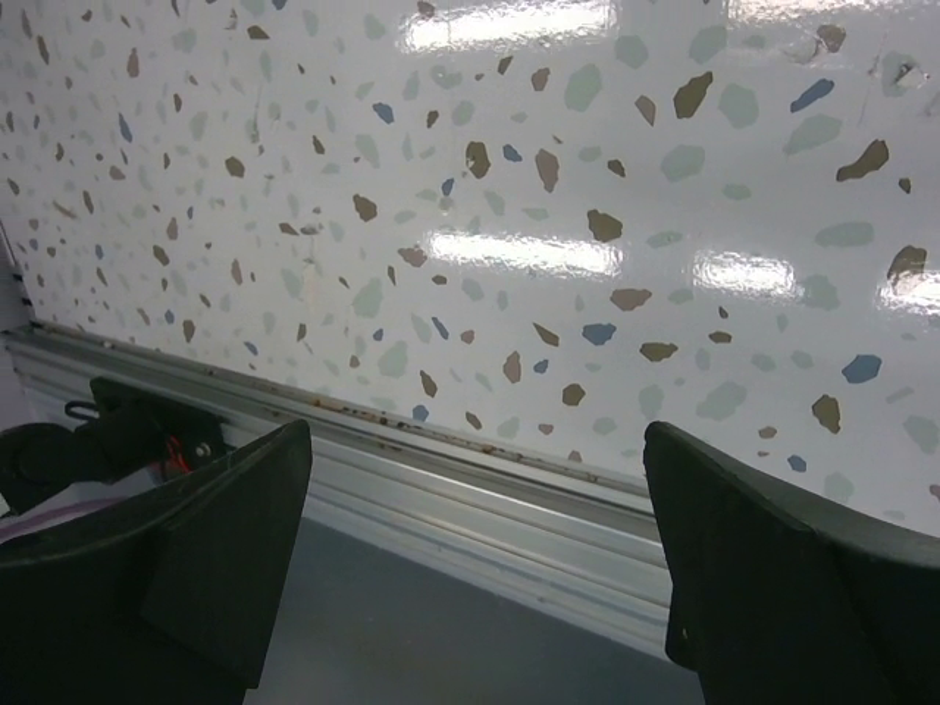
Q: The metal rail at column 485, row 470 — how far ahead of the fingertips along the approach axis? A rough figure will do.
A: 4 inches
